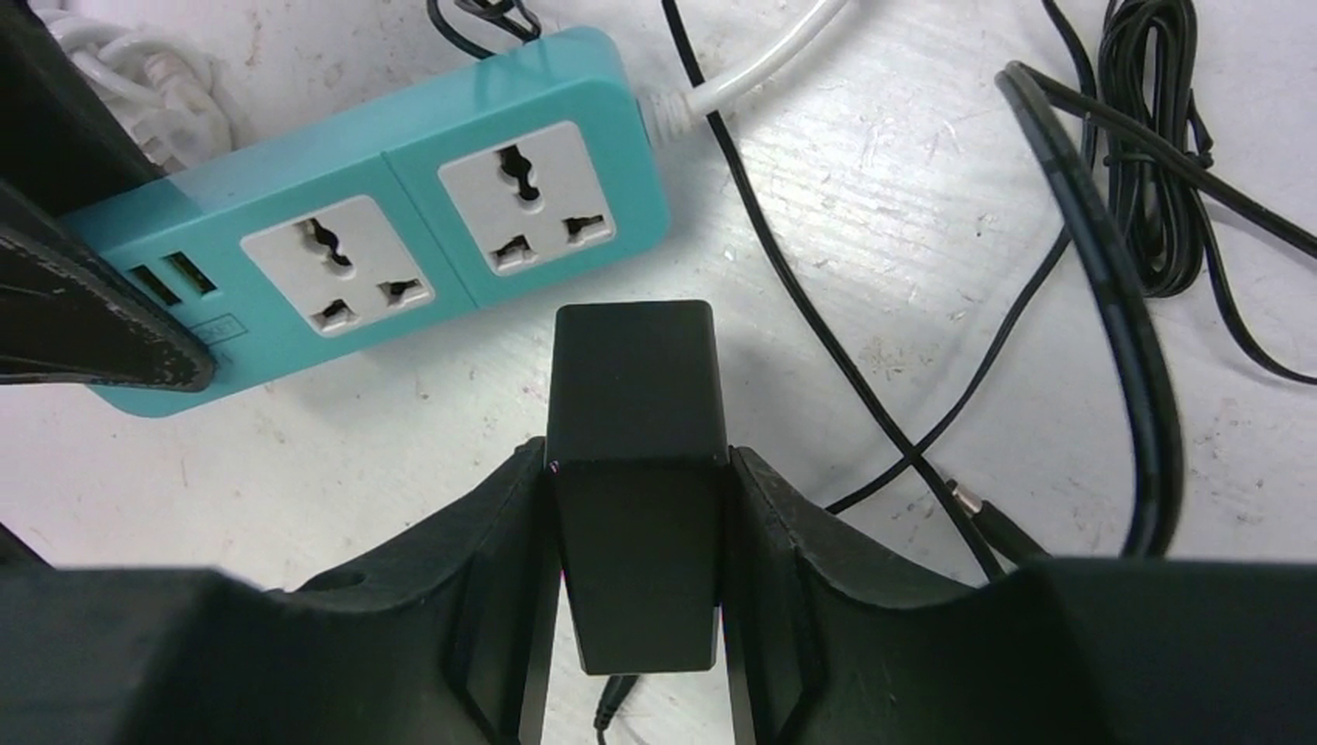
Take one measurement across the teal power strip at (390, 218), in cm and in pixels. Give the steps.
Actual size ≈ 12.3 cm
Edges: (161, 301), (643, 127)
Size in the image = √((643 − 161)² + (301 − 127)²) = 512 px
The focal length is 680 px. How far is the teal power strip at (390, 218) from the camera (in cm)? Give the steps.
Distance from the camera = focal length × actual size ÷ size in the image = 680 × 12.3 ÷ 512 = 16.3 cm
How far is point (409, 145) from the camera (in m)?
0.147
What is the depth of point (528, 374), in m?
0.216
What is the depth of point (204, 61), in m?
0.247
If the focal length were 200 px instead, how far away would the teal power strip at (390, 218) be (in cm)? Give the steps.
Distance from the camera = focal length × actual size ÷ size in the image = 200 × 12.3 ÷ 512 = 4.8 cm
